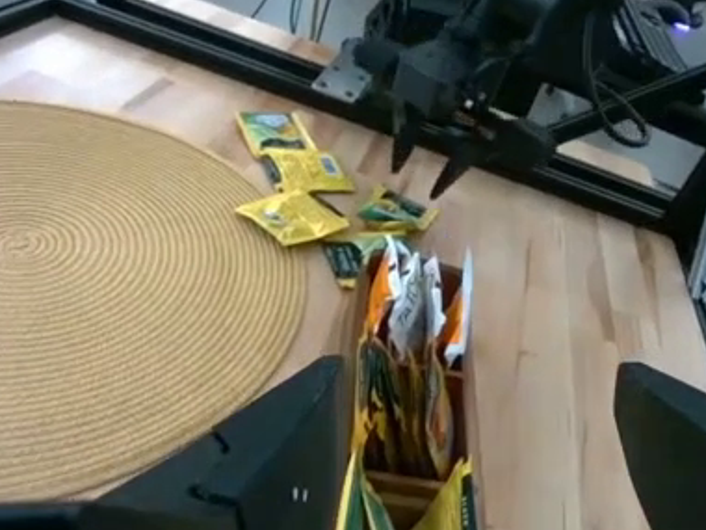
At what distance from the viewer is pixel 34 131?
1.712ft

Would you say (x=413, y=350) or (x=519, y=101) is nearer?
(x=413, y=350)

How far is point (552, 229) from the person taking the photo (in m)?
0.607

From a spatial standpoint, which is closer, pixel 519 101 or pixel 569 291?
pixel 569 291

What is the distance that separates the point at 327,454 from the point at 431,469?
0.728 feet

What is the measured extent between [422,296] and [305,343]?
0.101 m

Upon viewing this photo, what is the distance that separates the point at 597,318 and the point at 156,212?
0.376 meters

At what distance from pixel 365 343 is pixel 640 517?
0.721ft

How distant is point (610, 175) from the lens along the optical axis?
68.5 cm

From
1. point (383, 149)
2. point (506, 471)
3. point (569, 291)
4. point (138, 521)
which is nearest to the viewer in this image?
point (138, 521)

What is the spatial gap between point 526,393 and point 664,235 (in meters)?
0.355

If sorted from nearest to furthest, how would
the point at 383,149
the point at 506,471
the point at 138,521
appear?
1. the point at 138,521
2. the point at 506,471
3. the point at 383,149

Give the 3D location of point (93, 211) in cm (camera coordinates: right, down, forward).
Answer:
(-18.6, -3.9, 46.8)

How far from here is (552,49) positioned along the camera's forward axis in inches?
15.90

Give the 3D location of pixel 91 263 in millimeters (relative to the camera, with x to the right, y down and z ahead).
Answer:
(-172, -1, 428)

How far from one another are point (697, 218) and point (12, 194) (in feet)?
2.113

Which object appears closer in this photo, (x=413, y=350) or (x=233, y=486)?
(x=233, y=486)

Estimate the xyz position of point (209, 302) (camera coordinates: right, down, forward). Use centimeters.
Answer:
(-9.6, 2.6, 42.4)

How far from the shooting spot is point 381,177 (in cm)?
60.2

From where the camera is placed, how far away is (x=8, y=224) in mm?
438

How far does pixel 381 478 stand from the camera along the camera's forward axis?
0.946ft

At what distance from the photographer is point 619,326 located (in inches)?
20.06

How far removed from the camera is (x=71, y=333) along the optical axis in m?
0.381
